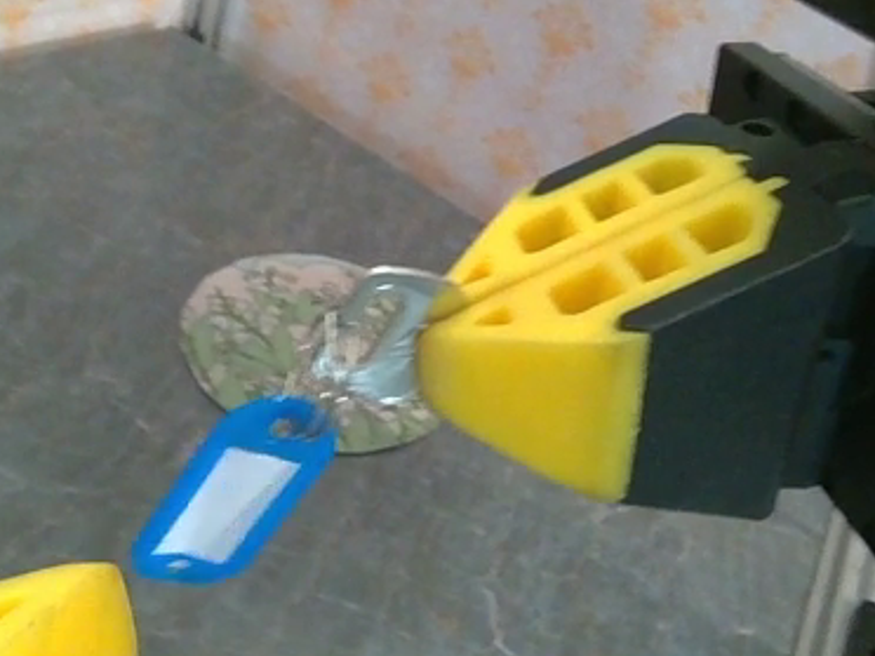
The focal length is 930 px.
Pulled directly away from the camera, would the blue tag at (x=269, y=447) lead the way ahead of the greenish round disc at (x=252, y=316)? no
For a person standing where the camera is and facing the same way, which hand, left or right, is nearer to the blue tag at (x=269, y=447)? left
